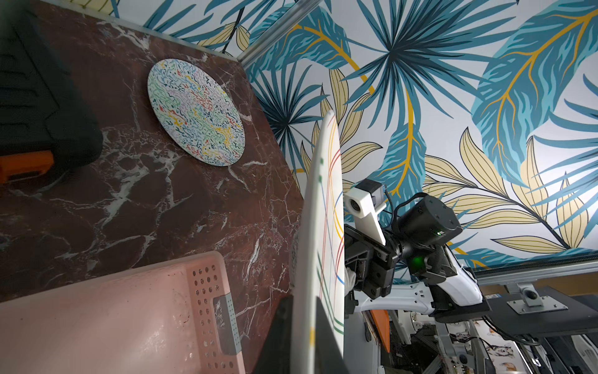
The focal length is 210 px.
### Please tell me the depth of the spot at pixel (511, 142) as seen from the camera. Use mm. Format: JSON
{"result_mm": 598}

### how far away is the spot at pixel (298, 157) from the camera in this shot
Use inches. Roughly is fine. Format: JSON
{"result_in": 33}

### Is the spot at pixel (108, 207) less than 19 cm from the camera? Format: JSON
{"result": false}

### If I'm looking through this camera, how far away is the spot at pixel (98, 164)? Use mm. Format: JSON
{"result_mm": 310}

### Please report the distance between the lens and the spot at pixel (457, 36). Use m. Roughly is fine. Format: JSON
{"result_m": 0.57}

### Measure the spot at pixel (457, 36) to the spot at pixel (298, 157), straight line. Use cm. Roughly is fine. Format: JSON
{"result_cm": 58}

